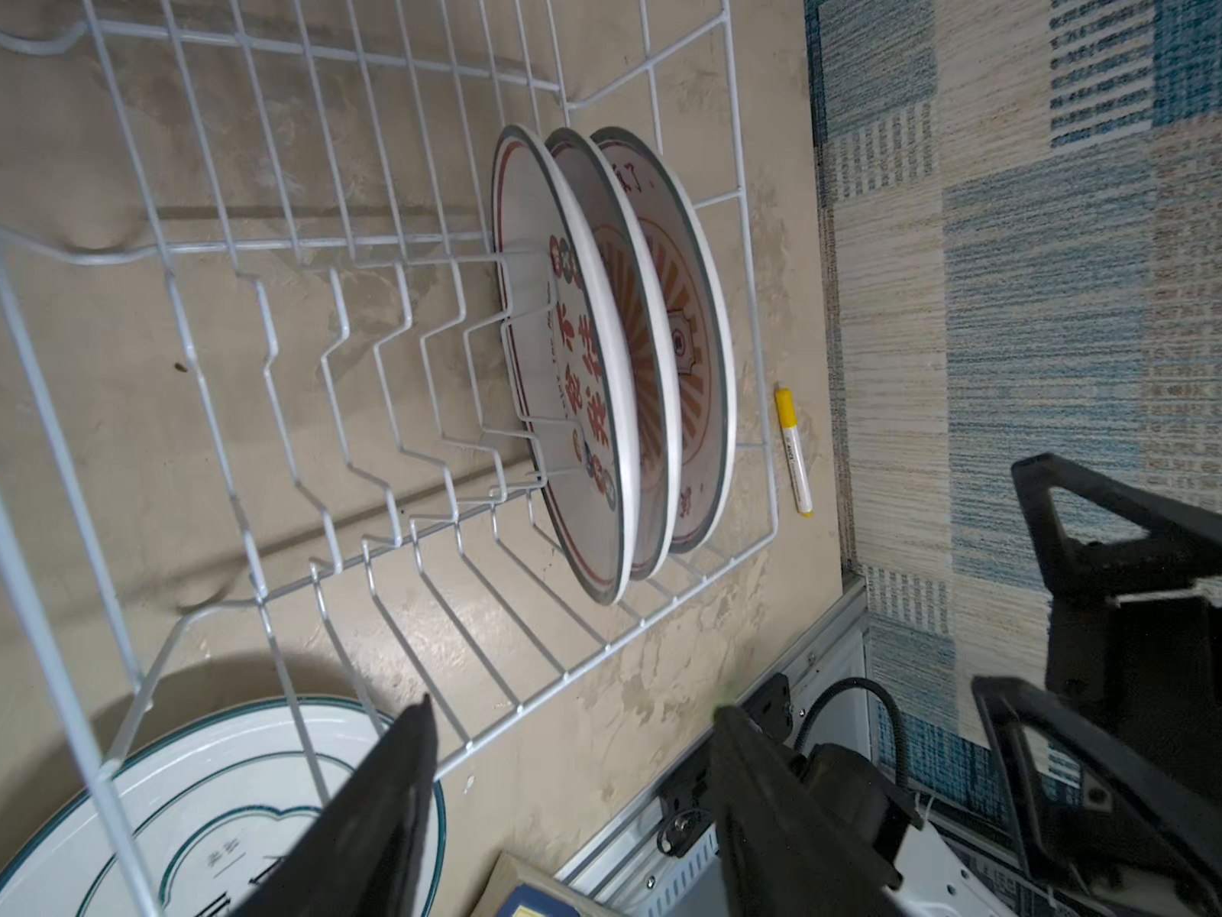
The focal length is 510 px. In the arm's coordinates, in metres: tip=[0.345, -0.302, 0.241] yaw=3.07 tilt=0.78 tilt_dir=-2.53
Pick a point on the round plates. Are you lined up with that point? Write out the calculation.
Round plates: at (606, 358)
Where the gripper would land if it went straight down: (309, 547)
Error right in the picture ~ 0.053 m
Error up in the picture ~ 0.076 m
Picture right, in the arm's axes = (cos(yaw), sin(yaw)) = (cos(3.07), sin(3.07)) = (-0.997, 0.072)
Picture up, in the arm's axes = (-sin(yaw), cos(yaw)) = (-0.072, -0.997)
Move = error right * picture right + error up * picture up = 0.053 * (-0.997, 0.072) + 0.076 * (-0.072, -0.997) = (-0.058, -0.072) m
Target = tip + move = (0.345, -0.302) + (-0.058, -0.072) = (0.287, -0.374) m
Distance to move = sqrt((-0.058)**2 + (-0.072)**2) = 0.092 m
Lined up (within 0.02 m)? 0.092 >= 0.02, so no
